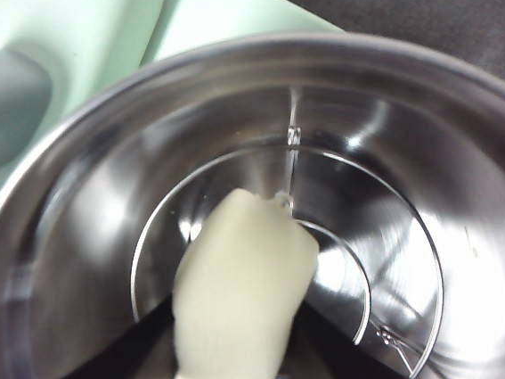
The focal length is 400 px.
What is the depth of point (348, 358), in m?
0.082
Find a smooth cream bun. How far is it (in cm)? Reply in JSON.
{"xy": [241, 307], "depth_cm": 9.2}
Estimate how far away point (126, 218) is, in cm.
13.2
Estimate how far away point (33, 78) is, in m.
0.122
